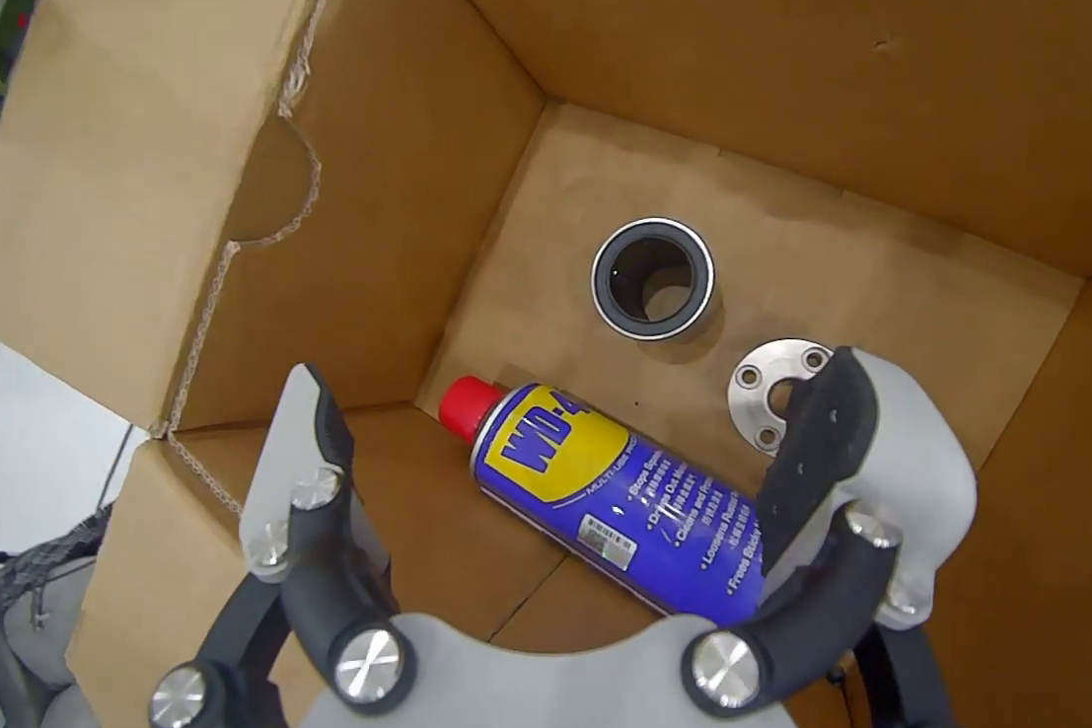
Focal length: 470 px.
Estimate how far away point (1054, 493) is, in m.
0.148
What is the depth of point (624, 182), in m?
0.276
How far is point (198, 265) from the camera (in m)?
0.177
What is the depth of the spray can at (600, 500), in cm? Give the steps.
True size ≈ 6.1 cm
Edge pixels: (569, 549), (642, 436)
Size in pixels = √((642 − 569)² + (549 − 436)²) = 135 px
Distance from the camera = focal length × true size / size in pixels = 470 × 6.1 / 135 = 21.2 cm
